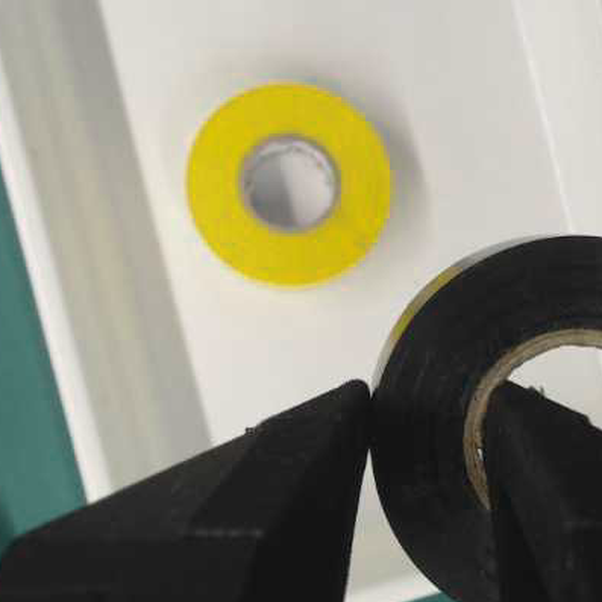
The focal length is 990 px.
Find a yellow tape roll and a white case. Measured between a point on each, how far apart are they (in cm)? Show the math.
Yellow tape roll: at (288, 184), depth ~ 36.7 cm
White case: at (135, 304), depth ~ 36.3 cm
Gap in the image plane ~ 7.2 cm
Depth gap = 36.7 - 36.3 = 0.4 cm
Total distance = sqrt(gap in the image plane**2 + depth gap**2) = sqrt(7.2**2 + 0.4**2) = 7.2 cm
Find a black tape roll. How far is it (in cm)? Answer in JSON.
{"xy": [425, 408], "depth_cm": 15.0}
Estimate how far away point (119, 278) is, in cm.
36.0
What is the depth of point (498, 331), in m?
0.148
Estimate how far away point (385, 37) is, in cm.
38.3
